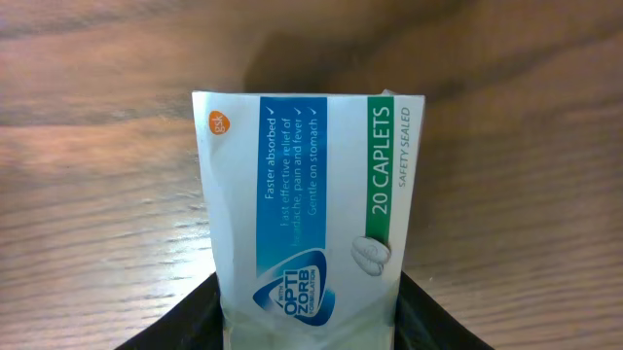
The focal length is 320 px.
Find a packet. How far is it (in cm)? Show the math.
Location: (308, 156)
Endpoints: (211, 220), (407, 224)
Apparent size = √((407 − 211)² + (224 − 220)²) = 196 px
Real size ≈ 4.3 cm
Distance from the camera = focal length × real size / apparent size = 320 × 4.3 / 196 = 7.0 cm
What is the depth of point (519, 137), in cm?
10.3
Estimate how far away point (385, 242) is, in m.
0.07
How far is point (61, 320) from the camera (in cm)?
11.7
